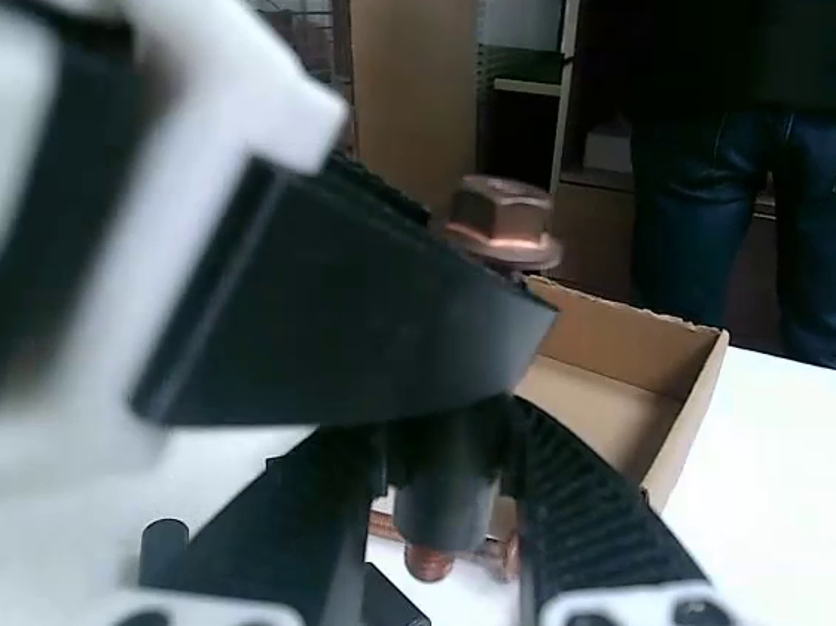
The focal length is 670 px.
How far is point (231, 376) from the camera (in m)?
0.07
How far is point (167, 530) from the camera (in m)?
0.27
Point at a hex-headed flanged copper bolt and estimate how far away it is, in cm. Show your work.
Position in the image: (497, 222)
Edges: (450, 213), (548, 232)
Size in pixels = √((548 − 450)² + (232 − 213)²) = 100 px
Actual size ≈ 1.7 cm
Depth = focal length × actual size / size in pixels = 670 × 1.7 / 100 = 11.4 cm
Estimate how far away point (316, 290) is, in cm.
7.0
